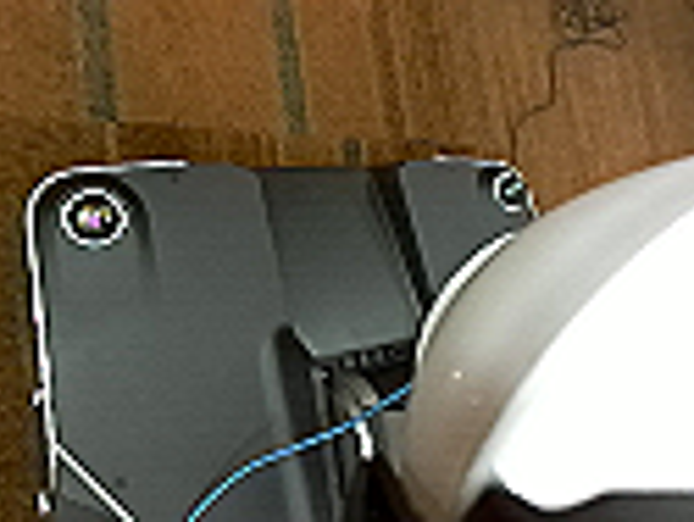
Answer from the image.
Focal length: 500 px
### Determine whether the point at [652, 102] or the point at [574, 258] is closer to the camera. Answer in a sentence.
Checking the point at [652, 102] against the point at [574, 258], the one with less depth is the point at [574, 258].

### closer one? the point at [185, 147] / the white bowl seen at [641, 347]
Answer in a sentence.
Comparing the point at [185, 147] with the white bowl seen at [641, 347], the nearer to the camera is the white bowl seen at [641, 347].

### Which is at a greater distance from the camera, the point at [369, 285] or the point at [652, 63]? Answer in a sentence.
In terms of distance to the camera, between the point at [369, 285] and the point at [652, 63] the larger belongs to the point at [652, 63].

### Is the distance from the camera to the point at [446, 108] greater than the distance to the point at [41, 102]?
Yes.

### How distant is the white bowl seen at [641, 347] from the point at [446, 108]? A rough figure will do. Answer in a sentence.
Taking depth into account, the point at [446, 108] and the white bowl seen at [641, 347] are 104 cm apart.

### I want to know how far the point at [574, 258] is from the point at [369, 285]. A rough figure will do. Answer in a sentence.
The straight-line distance between the point at [574, 258] and the point at [369, 285] is 48 cm.

